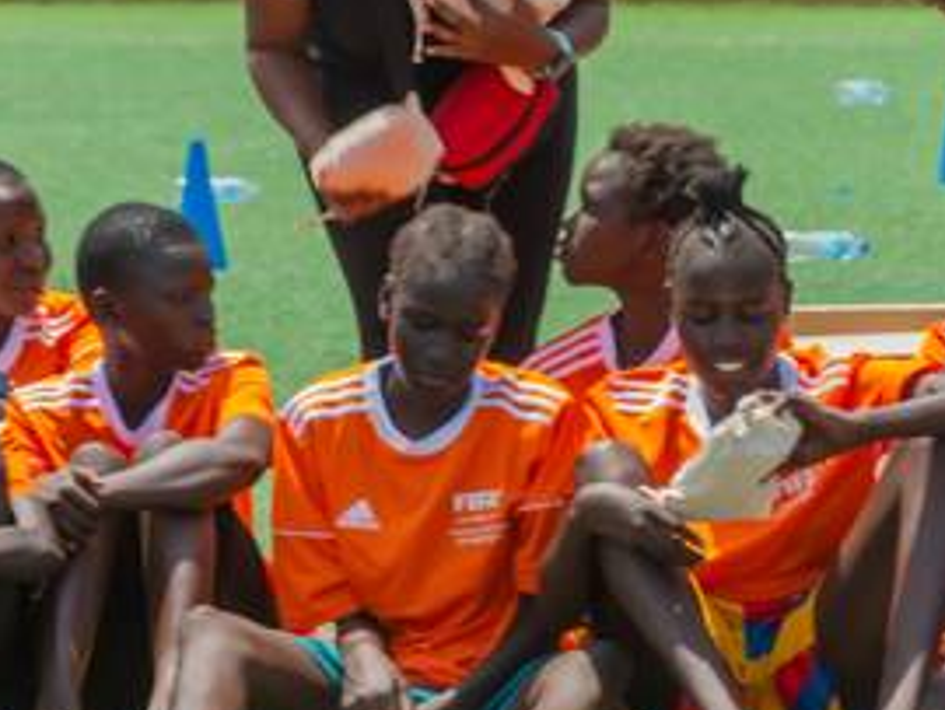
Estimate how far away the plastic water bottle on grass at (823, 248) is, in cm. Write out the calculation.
Opposite edges: (788, 245), (870, 246)
Real size ~ 23.0 cm
Apparent size = sqrt((870 - 788)**2 + (246 - 245)**2) = 82 px
Focal length ~ 9070 px
Distance = focal length * real size / apparent size = 9070 * 23.0 / 82 = 2544.0 cm
